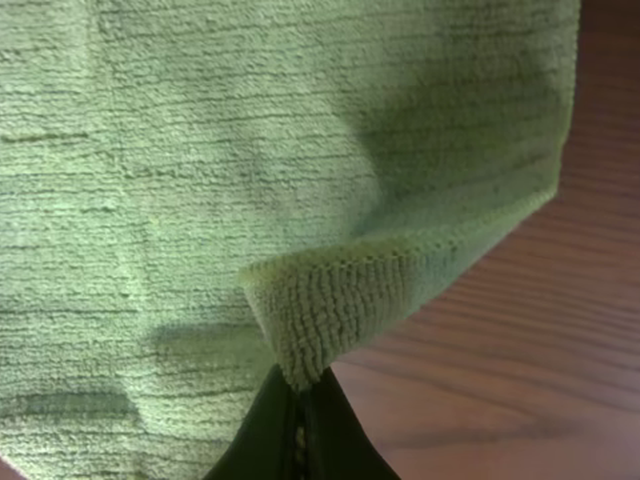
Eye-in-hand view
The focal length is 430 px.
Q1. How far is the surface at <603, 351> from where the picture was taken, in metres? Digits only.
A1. 0.182

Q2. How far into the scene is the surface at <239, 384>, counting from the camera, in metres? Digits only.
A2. 0.172

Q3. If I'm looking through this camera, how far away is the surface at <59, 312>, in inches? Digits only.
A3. 6.7

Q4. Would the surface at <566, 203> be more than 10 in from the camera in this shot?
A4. no

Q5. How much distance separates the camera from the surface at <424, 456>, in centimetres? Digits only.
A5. 20.4

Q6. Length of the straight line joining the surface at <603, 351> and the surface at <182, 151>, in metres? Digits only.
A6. 0.183

